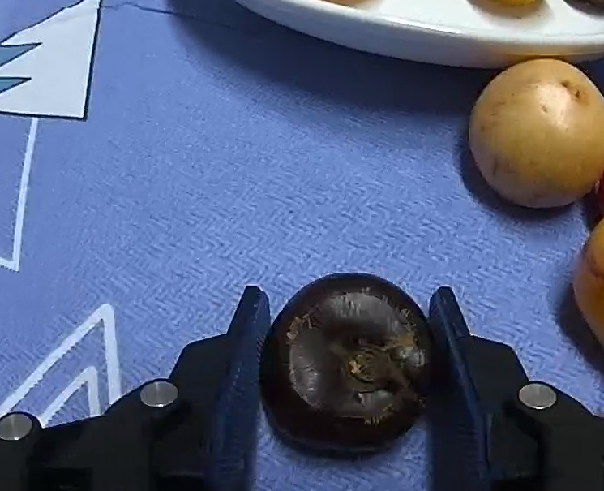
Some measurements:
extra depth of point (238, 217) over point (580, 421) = 3.0 inches
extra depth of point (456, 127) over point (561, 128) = 1.6 inches
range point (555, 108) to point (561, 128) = 0.2 inches
